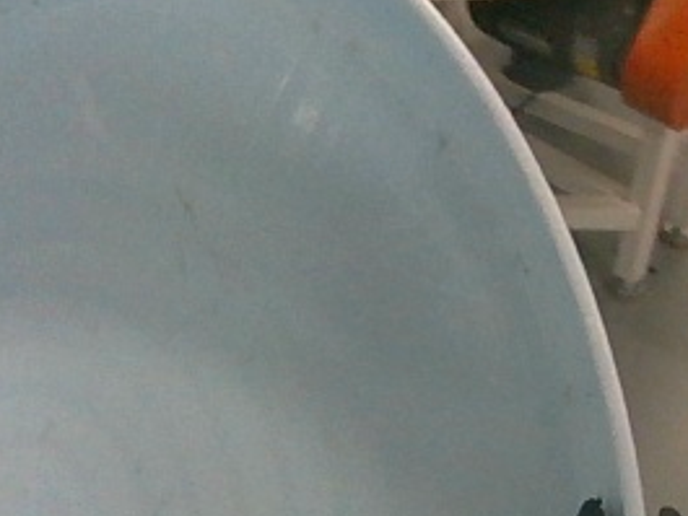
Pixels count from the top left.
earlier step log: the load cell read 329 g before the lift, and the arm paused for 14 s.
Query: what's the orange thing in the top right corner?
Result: it's a smooth orange object, only partly in view, but i can't tell exactly what it is.
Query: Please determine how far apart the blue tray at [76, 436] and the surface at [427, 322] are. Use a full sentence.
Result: The distance of the blue tray at [76, 436] from the surface at [427, 322] is about 5.6 cm.
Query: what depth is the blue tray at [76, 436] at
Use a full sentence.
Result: Looking through the camera, the blue tray at [76, 436] is about 14.4 cm away.
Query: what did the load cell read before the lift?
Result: 329 g
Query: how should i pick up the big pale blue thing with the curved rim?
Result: grip it firmly by the rim and keep it level so nothing inside slides out.
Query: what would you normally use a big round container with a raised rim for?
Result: holding or carrying things
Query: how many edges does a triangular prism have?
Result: nine edges
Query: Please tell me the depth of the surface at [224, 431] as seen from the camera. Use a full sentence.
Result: In this image, the depth of the surface at [224, 431] is roughly 13.4 cm.
